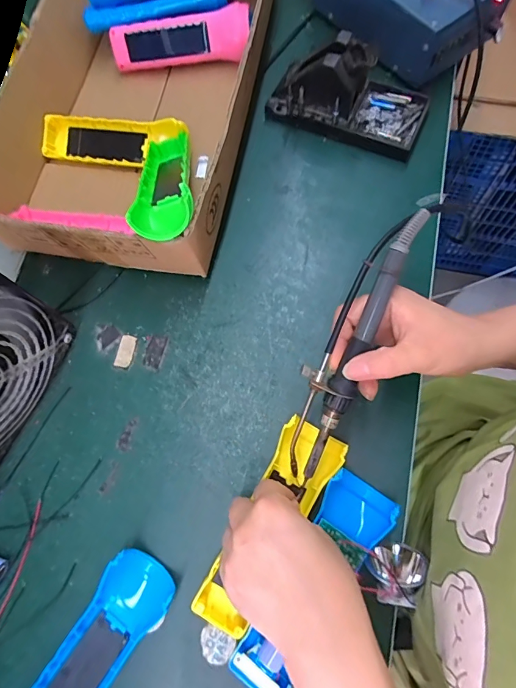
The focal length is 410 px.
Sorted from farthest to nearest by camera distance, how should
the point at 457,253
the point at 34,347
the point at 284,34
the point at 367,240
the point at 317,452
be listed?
the point at 457,253, the point at 284,34, the point at 367,240, the point at 34,347, the point at 317,452

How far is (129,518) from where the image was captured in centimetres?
33.6

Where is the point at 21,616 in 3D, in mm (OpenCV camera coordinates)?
(-181, 208, 318)

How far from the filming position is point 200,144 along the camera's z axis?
1.556 feet

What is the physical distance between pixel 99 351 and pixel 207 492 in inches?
6.30

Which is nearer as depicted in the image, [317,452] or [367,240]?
[317,452]

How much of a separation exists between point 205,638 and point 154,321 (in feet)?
0.842

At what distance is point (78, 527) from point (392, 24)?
1.826ft

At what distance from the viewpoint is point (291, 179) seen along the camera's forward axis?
0.413 metres

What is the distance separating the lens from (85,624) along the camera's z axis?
0.982 feet

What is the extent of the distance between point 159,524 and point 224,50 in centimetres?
47.3

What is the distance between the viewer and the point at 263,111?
0.432 m

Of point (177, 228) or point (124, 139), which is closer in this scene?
point (177, 228)

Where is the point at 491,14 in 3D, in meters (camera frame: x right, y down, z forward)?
(0.237, -0.334, 0.399)

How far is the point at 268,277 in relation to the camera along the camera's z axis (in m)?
0.384

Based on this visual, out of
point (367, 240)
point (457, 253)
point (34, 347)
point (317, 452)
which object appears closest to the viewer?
point (317, 452)

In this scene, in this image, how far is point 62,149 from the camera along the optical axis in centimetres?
43.0

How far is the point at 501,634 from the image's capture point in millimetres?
176

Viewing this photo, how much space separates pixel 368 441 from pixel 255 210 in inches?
9.69

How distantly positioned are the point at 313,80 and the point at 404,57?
0.117 metres

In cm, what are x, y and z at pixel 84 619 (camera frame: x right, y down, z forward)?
(-12.5, 19.8, 29.9)

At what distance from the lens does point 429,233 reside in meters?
0.373

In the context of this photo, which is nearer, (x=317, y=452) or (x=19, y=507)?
(x=317, y=452)
